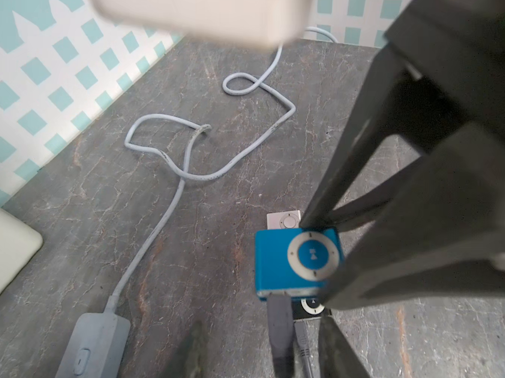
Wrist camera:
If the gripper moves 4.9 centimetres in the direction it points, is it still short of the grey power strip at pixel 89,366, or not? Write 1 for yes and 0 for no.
1

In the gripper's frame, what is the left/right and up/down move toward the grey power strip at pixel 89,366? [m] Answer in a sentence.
To center the grey power strip at pixel 89,366 on the tool axis, the gripper moves 0.151 metres left and 0.140 metres down.

